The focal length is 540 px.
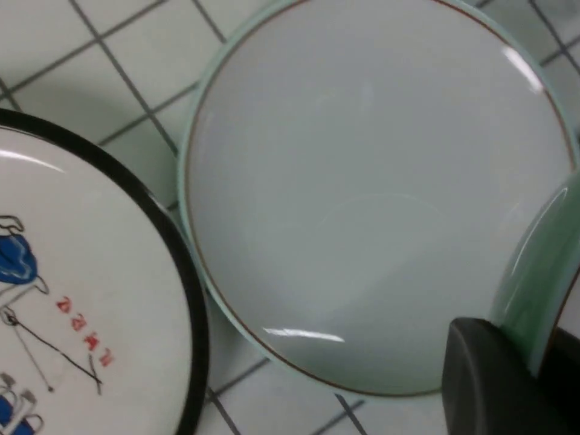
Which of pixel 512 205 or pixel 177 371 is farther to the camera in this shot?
pixel 512 205

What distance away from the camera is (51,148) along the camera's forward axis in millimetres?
214

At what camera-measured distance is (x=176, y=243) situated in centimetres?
21.4

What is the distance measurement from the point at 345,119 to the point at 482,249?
84 millimetres

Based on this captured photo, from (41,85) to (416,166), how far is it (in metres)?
0.17

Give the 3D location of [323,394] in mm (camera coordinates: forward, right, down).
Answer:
(241, 15, 78)

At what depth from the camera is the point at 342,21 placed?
0.771 feet

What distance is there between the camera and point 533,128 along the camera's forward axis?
0.812 feet

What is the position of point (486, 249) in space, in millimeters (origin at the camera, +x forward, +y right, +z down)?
(243, 87, 14)

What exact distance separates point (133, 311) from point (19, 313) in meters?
0.04

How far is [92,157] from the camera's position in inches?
8.34

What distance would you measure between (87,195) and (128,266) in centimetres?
3.3

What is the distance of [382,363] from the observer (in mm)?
234

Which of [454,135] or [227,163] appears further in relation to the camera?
[454,135]

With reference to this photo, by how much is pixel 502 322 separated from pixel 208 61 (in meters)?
0.18

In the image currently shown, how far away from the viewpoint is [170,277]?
0.22 m

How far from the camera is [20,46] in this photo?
0.23 meters

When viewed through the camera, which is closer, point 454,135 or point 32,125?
point 32,125

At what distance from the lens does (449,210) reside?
0.24 metres

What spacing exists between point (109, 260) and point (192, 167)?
0.05 metres

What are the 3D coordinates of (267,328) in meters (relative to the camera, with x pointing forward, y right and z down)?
(0.222, -0.009, 0.045)
